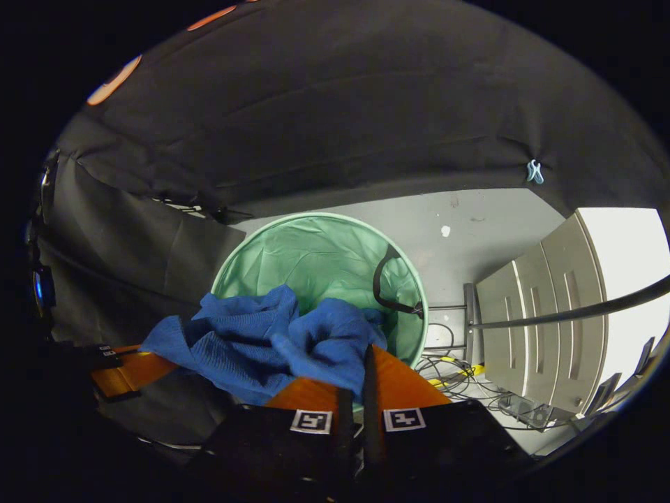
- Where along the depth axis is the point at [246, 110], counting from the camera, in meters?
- I'd estimate 0.45 m.
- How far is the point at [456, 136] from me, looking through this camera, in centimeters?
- Roughly 57 cm.
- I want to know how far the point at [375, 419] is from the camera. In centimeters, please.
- 6 cm or so.
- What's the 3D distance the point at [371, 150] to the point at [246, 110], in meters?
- Roughly 0.42 m in a straight line.
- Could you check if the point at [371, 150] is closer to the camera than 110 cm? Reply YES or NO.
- YES
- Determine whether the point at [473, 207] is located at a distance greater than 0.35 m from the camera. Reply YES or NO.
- YES
